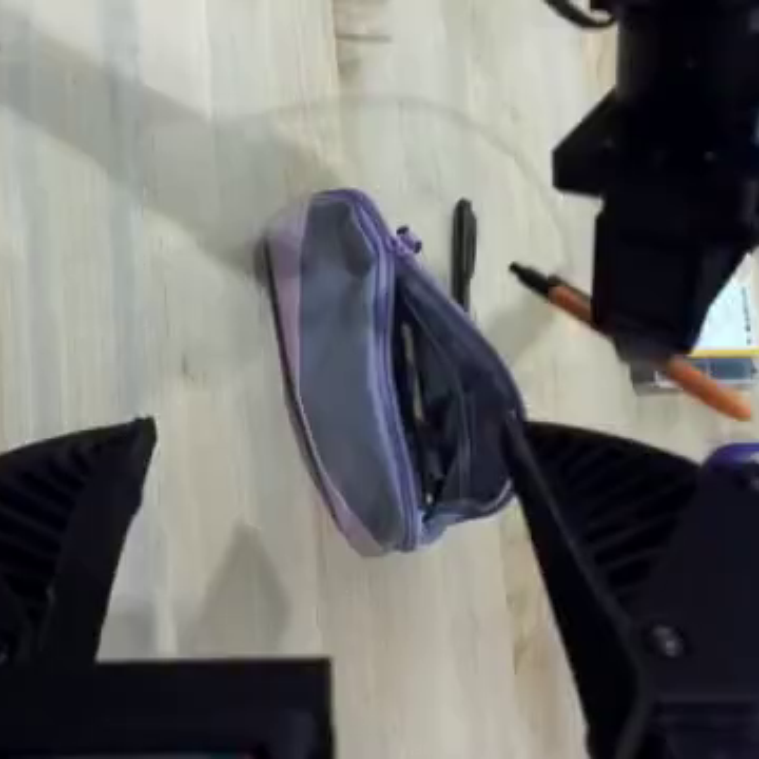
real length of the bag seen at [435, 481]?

21.7 centimeters

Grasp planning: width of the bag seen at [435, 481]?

11.9 centimeters

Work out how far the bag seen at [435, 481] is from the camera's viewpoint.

47.7 centimeters

